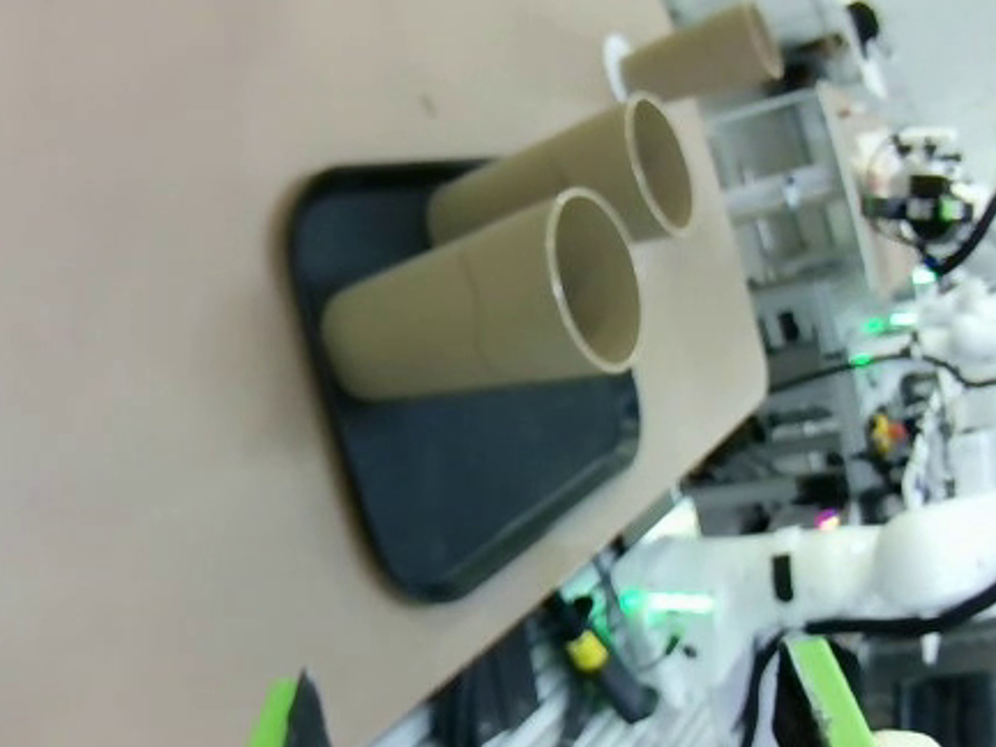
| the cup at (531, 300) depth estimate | 35 centimeters |
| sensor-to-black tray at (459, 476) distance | 52 centimeters |
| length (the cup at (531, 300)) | 17 centimeters |
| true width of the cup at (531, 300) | 7 centimeters |
